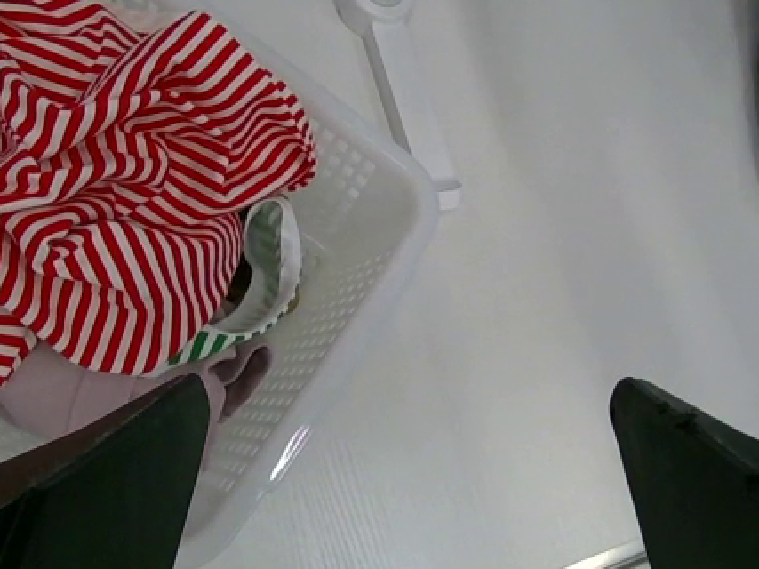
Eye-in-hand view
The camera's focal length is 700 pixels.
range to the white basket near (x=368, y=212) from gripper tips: 29.7 cm
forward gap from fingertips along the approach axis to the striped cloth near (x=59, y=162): 16.1 cm
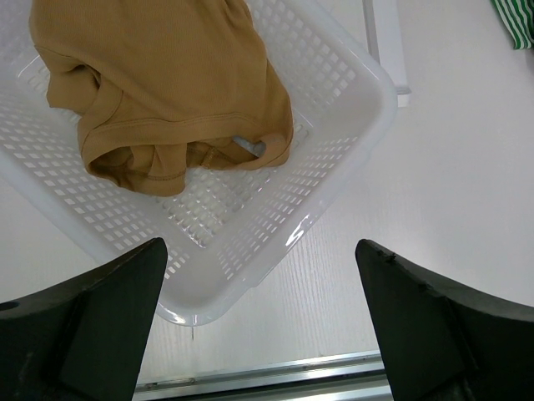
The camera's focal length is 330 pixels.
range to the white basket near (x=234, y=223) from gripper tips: 19.7 cm
